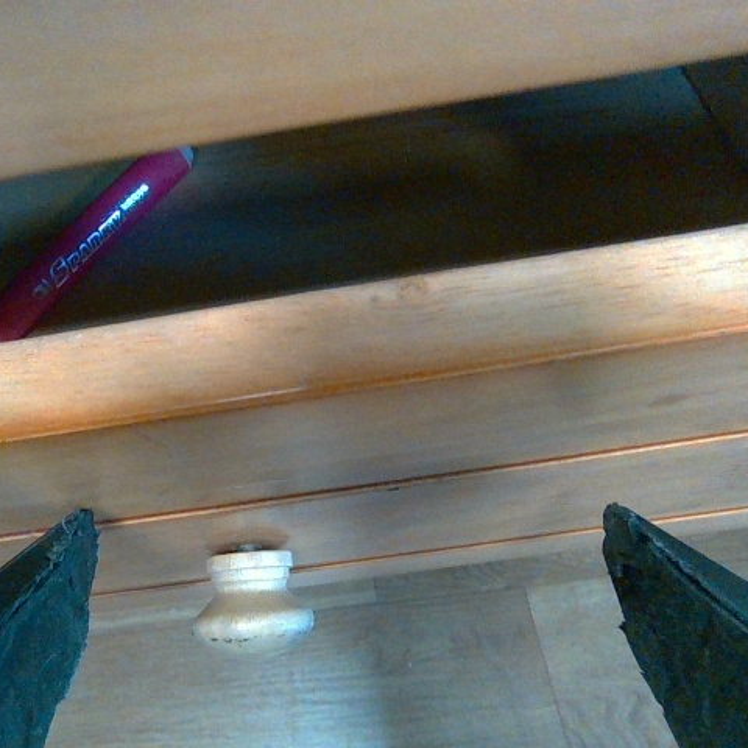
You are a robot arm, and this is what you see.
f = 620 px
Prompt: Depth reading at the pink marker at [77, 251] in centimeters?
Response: 21.3 centimetres

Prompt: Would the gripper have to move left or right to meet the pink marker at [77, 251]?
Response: left

